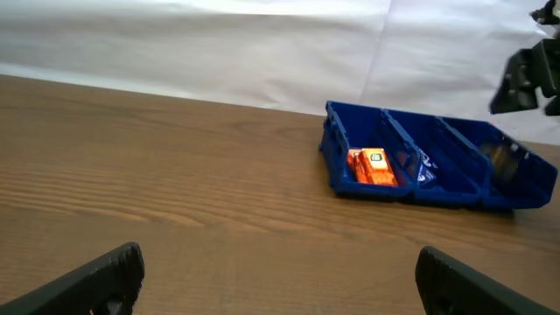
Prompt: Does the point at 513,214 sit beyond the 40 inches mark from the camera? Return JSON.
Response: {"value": false}

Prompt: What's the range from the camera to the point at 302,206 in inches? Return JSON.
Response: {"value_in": 14.5}

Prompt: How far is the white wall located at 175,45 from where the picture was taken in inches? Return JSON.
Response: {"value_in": 21.7}

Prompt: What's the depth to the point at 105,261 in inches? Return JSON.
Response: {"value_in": 3.3}

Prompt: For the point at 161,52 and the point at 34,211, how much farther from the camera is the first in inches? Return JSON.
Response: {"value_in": 10.1}

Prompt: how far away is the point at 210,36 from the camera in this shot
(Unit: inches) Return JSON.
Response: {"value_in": 21.3}

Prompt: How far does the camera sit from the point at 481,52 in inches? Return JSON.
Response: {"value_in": 21.6}

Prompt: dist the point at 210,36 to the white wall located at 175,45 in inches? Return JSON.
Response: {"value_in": 2.9}

